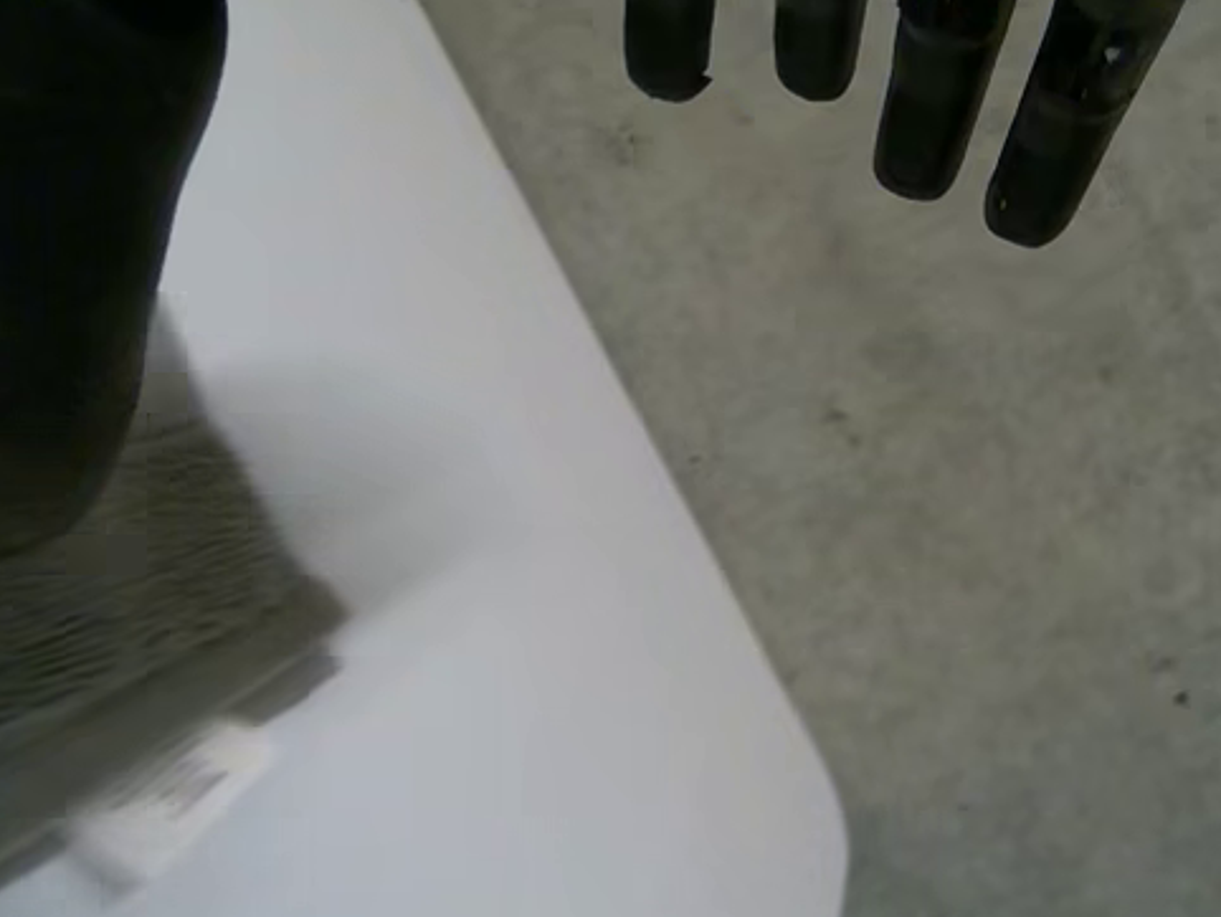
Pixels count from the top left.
1. From the camera, how far is the white tag at [153, 814]?
A. 35 centimeters
B. 22 centimeters
C. 9 centimeters
D. 14 centimeters
B
2. the white tag at [153, 814] broader than 3.7 centimeters
A. Yes
B. No
B
